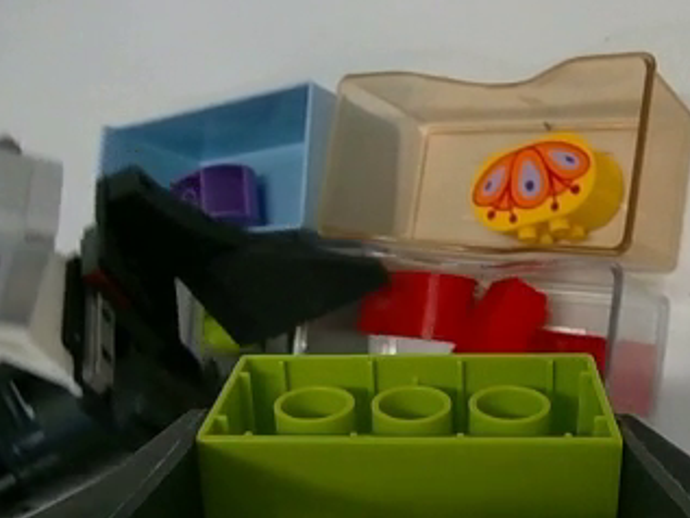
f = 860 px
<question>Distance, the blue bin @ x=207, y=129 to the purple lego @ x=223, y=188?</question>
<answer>1.4 inches.</answer>
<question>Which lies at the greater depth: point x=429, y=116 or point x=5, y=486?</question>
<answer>Point x=429, y=116.</answer>
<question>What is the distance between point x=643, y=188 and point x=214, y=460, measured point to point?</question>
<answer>9.5 inches.</answer>
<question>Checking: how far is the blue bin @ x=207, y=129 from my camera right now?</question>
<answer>20.2 inches.</answer>
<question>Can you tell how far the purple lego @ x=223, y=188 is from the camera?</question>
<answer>20.0 inches.</answer>
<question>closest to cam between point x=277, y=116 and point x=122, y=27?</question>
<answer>Point x=277, y=116.</answer>
